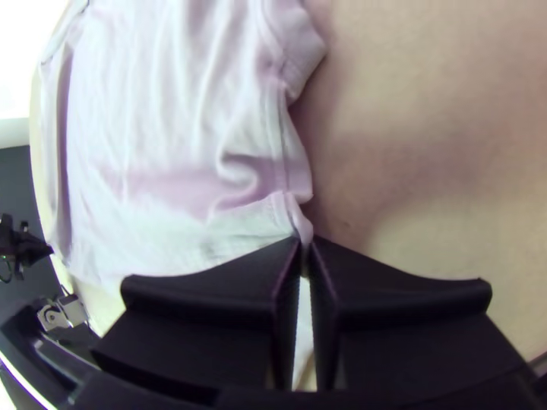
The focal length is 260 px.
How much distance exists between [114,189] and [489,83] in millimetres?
281

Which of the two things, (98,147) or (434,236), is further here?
(98,147)

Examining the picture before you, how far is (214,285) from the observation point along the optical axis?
5.1 cm

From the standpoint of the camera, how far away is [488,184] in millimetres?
86

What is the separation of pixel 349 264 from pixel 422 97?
80mm

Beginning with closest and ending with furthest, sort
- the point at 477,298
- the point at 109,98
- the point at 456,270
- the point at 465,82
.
1. the point at 477,298
2. the point at 465,82
3. the point at 456,270
4. the point at 109,98

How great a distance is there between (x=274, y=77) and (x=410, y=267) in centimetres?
11.1

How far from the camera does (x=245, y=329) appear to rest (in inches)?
1.64

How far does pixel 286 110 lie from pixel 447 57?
0.256ft

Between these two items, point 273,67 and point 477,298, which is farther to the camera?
point 273,67

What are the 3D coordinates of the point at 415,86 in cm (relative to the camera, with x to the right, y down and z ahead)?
(6.1, -5.0, 9.2)

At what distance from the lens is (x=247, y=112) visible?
0.394 feet

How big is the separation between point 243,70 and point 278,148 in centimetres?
4.5

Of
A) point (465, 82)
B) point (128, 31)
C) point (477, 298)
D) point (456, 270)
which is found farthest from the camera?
point (128, 31)

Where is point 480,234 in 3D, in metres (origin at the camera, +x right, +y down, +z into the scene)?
(0.094, 0.017, 0.092)

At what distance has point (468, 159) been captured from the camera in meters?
0.088

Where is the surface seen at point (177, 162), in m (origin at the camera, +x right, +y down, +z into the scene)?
(-0.062, -0.026, 0.159)

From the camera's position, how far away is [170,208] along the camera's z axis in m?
0.167

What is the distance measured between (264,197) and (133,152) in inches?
5.17

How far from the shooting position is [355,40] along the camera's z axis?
0.098 m

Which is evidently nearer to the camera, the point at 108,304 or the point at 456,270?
the point at 456,270

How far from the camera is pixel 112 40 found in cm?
19.1

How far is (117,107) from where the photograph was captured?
0.196 m
